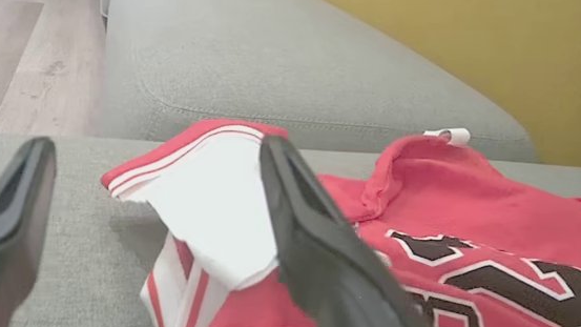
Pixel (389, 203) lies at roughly 38.3 centimeters from the camera.
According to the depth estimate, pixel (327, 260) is 8.2 centimeters from the camera.
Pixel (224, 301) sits 19.7 centimeters from the camera.
